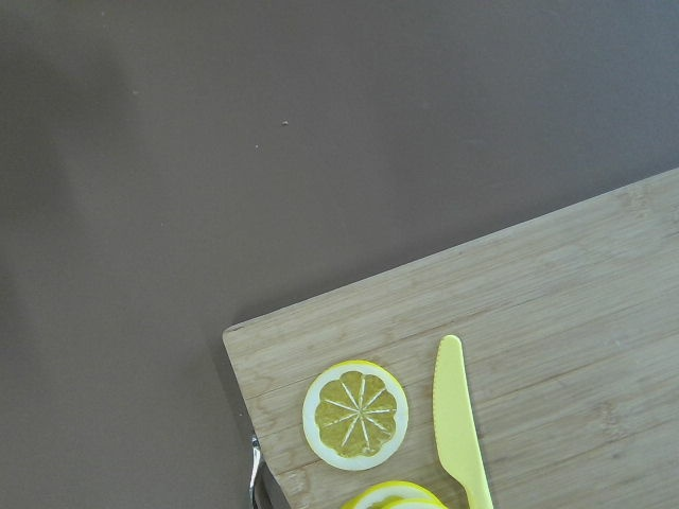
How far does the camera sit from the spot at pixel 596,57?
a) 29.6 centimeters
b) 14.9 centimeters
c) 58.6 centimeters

a) 29.6 centimeters

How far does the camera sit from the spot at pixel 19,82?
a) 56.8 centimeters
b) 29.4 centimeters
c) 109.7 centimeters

b) 29.4 centimeters

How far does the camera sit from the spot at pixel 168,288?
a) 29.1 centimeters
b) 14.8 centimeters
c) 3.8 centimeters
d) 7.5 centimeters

a) 29.1 centimeters

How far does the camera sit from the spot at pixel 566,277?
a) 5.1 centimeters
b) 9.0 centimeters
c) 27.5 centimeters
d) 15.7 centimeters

c) 27.5 centimeters

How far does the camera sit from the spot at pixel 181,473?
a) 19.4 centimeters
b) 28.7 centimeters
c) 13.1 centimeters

b) 28.7 centimeters

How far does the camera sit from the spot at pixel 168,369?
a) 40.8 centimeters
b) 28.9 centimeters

b) 28.9 centimeters

